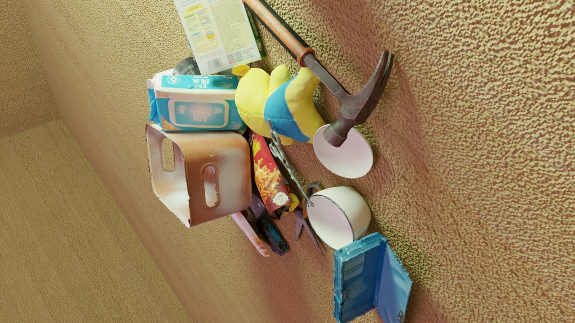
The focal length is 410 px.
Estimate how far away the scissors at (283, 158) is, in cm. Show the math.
Edge pixels: (267, 119), (311, 206)
Actual size across the view ≈ 16.5 cm
Size in the image = sqrt((311 - 267)^2 + (206 - 119)^2) = 97 px
Depth = focal length * actual size / size in the image = 410 * 16.5 / 97 = 69.7 cm
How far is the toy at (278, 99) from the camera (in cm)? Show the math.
Edge pixels: (235, 104), (314, 104)
Actual size across the view ≈ 14.0 cm
Size in the image = 314 - 235 = 79 px
Depth = focal length * actual size / size in the image = 410 * 14.0 / 79 = 72.7 cm
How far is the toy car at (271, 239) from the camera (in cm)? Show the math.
Edge pixels: (259, 219), (285, 253)
Actual size across the view ≈ 10.6 cm
Size in the image = sqrt((285 - 259)^2 + (253 - 219)^2) = 43 px
Depth = focal length * actual size / size in the image = 410 * 10.6 / 43 = 101.1 cm
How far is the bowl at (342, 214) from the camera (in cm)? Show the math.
Edge pixels: (325, 188), (351, 242)
Actual size across the view ≈ 10.6 cm
Size in the image = sqrt((351 - 325)^2 + (242 - 188)^2) = 60 px
Depth = focal length * actual size / size in the image = 410 * 10.6 / 60 = 72.4 cm
